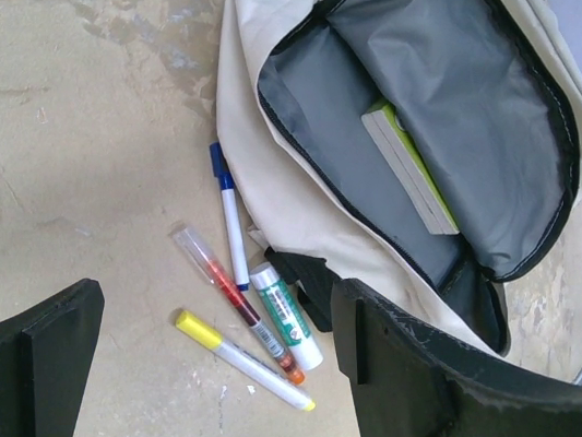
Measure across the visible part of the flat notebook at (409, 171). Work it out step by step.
Physical span ~ 13.1 cm
Opposite edges: (372, 106), (446, 234)
Span in the image = sqrt((446 - 372)**2 + (234 - 106)**2) = 148 px
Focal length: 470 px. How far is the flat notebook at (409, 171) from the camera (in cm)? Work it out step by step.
Distance = focal length * physical span / span in the image = 470 * 13.1 / 148 = 41.6 cm
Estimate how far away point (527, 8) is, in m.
0.41
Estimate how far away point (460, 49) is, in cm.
37.6
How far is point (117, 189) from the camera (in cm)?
29.6
